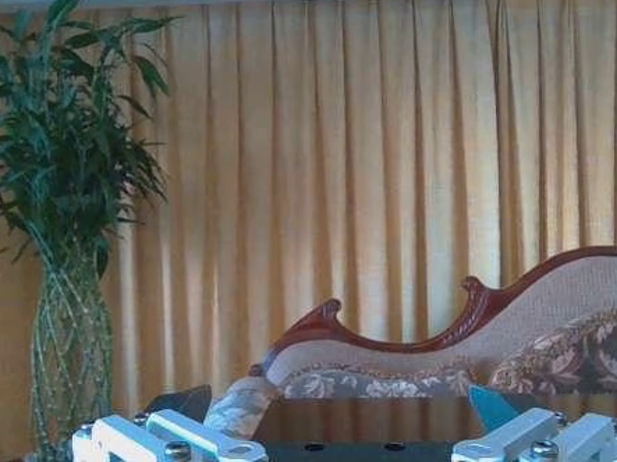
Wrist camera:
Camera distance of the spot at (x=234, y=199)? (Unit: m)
Roughly 2.78 meters
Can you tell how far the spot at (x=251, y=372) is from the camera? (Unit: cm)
Roughly 218 centimeters
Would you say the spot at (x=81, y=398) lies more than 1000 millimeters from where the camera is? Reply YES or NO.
YES
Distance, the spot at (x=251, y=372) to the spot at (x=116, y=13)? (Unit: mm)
Roughly 1930 millimeters
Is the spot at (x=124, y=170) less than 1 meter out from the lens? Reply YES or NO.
NO
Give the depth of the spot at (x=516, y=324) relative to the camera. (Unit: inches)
Roughly 83 inches
